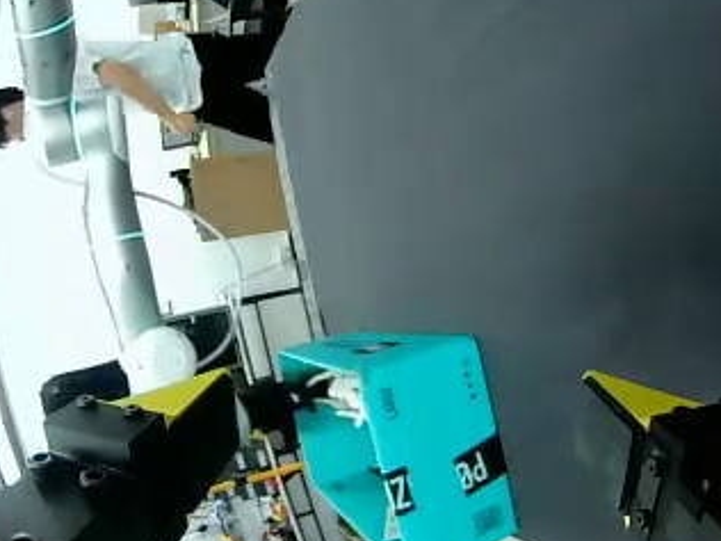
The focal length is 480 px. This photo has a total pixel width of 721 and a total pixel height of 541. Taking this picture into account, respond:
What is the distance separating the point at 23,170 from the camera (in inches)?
107.63

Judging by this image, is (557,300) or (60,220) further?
(60,220)

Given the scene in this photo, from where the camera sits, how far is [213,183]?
2517 millimetres

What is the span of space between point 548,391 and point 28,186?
3456 millimetres

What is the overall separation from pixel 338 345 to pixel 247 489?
7.992 feet

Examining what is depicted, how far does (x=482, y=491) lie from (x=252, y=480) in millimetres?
2454

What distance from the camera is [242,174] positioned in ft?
8.43

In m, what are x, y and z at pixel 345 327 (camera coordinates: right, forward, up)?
(-0.031, 0.966, -0.115)

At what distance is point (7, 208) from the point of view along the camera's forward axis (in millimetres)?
2677

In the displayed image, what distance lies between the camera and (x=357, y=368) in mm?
528

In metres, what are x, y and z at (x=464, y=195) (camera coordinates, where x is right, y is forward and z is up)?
(0.116, 0.528, 0.084)

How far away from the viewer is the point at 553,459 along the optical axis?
473 millimetres

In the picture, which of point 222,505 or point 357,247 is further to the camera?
point 222,505

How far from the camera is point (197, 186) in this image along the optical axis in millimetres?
2494

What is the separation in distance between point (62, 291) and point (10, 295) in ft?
1.37

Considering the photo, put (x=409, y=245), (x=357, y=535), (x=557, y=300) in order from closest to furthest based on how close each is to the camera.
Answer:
(x=557, y=300) → (x=409, y=245) → (x=357, y=535)

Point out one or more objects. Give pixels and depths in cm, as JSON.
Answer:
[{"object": "teal shoebox", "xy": [402, 450], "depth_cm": 50.7}]

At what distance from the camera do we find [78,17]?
115.19 inches
